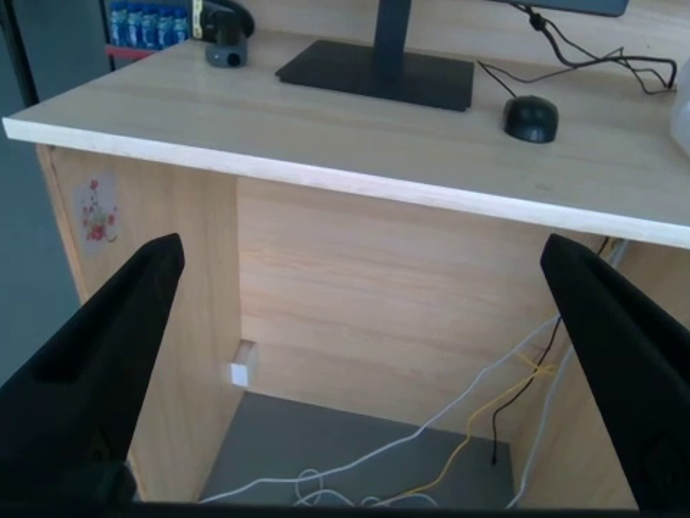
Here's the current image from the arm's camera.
| distance camera to the spot at pixel (659, 448) | 8.4 cm |
| the spot at pixel (473, 276) distance to camera | 90.4 cm |
| more distant of the spot at pixel (9, 219) / the spot at pixel (325, 140) | the spot at pixel (9, 219) |
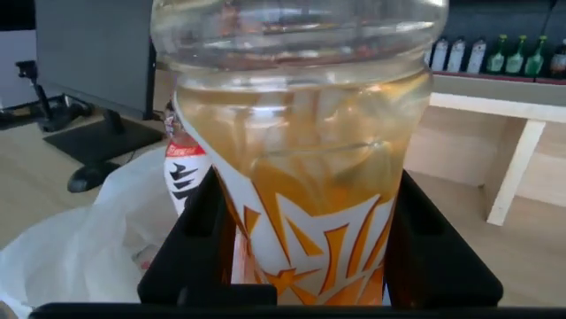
| distance camera to the spot at pixel (513, 195) | 38.4 cm |
| the spot at pixel (521, 129) distance to camera | 36.6 cm |
| more distant of the spot at pixel (34, 146) / the spot at pixel (29, 277) | the spot at pixel (34, 146) |
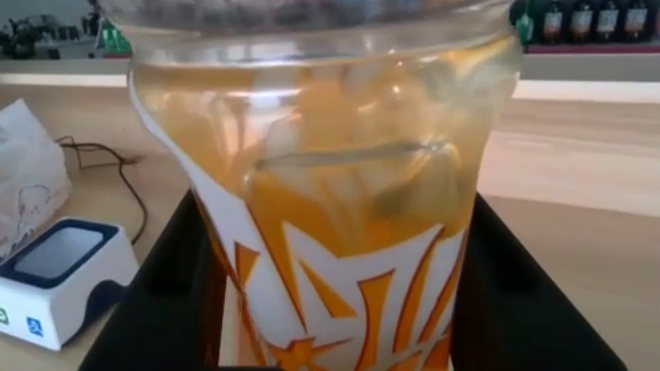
| distance camera to the spot at pixel (108, 146) | 84.7 cm |
| the spot at pixel (107, 209) distance to camera | 60.3 cm |
| more distant of the spot at pixel (113, 289) / the spot at pixel (592, 177) | the spot at pixel (592, 177) |
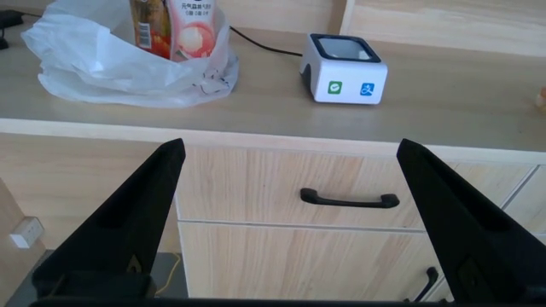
| distance camera to the spot at pixel (492, 174) | 35.3 cm |
| the spot at pixel (375, 211) distance to camera | 39.4 cm |
| more distant of the spot at pixel (293, 293) / the spot at pixel (401, 259) | the spot at pixel (293, 293) |
